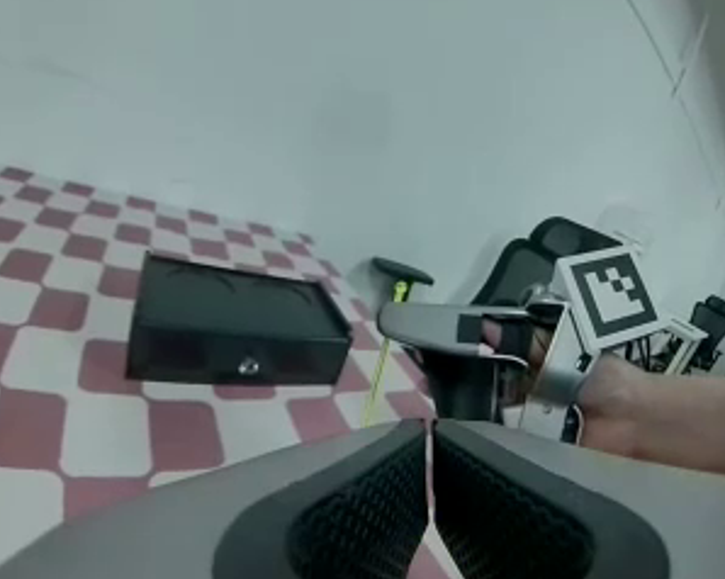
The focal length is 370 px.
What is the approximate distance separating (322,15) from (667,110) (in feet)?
6.63

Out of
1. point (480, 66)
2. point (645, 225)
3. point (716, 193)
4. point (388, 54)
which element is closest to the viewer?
point (388, 54)

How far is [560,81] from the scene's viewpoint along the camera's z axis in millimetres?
1091

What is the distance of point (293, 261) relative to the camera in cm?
78.9

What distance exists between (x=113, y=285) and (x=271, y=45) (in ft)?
1.99

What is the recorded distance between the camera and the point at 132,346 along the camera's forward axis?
339 mm

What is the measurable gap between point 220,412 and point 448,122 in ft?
3.19

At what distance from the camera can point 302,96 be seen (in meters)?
0.81

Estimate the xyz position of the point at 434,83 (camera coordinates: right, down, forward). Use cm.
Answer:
(19.0, -58.0, 91.9)

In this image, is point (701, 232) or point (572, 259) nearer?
point (572, 259)

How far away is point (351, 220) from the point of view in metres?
1.04

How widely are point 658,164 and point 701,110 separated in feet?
2.29

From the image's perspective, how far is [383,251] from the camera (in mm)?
1140

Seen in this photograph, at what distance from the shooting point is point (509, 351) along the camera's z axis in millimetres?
224

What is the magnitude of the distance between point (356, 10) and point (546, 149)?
0.89 metres

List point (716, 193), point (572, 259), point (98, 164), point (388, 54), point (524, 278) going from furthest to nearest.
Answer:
point (716, 193)
point (524, 278)
point (388, 54)
point (98, 164)
point (572, 259)

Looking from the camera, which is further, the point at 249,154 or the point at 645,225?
the point at 645,225

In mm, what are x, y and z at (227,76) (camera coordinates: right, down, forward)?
(-313, -455, 719)

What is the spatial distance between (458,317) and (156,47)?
0.81 m

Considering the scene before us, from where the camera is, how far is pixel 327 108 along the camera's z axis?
2.777 feet

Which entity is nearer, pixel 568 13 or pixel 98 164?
pixel 98 164

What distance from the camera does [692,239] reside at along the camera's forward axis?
2.54 meters

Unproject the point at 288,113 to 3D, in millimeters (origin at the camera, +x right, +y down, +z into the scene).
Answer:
(-188, -414, 817)
